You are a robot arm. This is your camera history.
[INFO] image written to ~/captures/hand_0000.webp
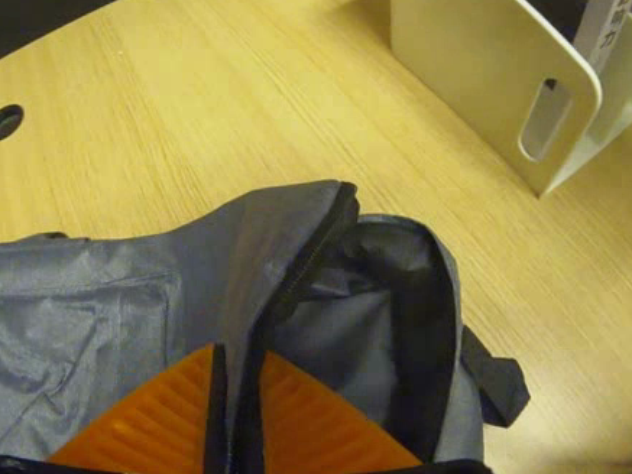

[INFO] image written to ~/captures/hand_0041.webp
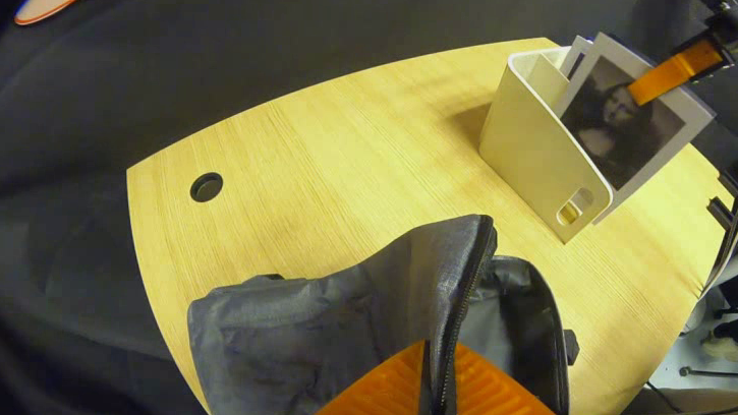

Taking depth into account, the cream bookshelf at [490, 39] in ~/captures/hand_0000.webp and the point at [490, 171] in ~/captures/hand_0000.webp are 12.0cm apart.
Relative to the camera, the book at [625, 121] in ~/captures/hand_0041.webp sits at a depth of 28.1cm.
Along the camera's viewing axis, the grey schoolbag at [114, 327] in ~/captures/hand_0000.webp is 28.4cm out.
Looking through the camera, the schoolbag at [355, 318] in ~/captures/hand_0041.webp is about 32.8cm away.
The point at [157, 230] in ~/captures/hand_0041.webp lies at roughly 42.1cm from the camera.
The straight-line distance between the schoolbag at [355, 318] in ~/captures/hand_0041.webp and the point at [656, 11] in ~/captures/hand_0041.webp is 146.6cm.
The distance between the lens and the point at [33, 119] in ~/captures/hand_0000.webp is 40.6cm.
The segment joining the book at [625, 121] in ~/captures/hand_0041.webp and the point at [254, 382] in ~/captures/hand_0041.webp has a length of 52.9cm.
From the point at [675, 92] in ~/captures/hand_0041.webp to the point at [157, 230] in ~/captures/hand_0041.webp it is 69.5cm.
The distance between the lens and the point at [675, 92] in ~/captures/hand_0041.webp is 20.3cm.
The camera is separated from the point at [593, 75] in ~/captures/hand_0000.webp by 22.7cm.
